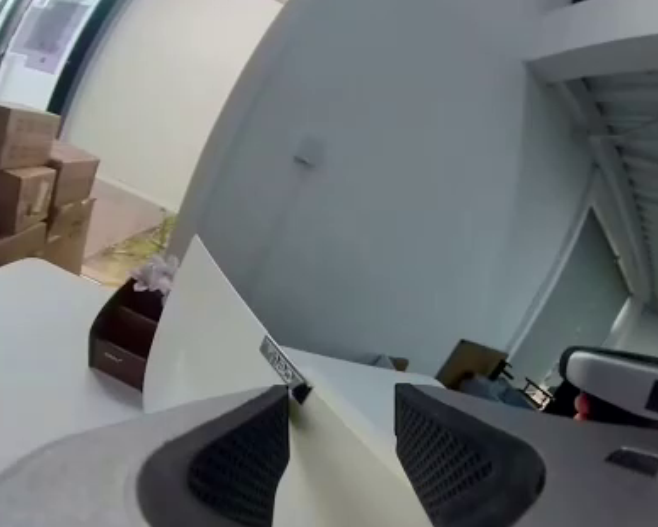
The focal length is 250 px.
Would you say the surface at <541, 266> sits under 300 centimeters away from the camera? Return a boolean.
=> true
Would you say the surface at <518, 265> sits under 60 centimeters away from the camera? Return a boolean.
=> false
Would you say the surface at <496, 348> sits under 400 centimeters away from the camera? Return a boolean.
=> true
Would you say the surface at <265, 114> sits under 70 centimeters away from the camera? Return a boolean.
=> false
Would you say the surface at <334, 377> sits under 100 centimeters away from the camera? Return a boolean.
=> true
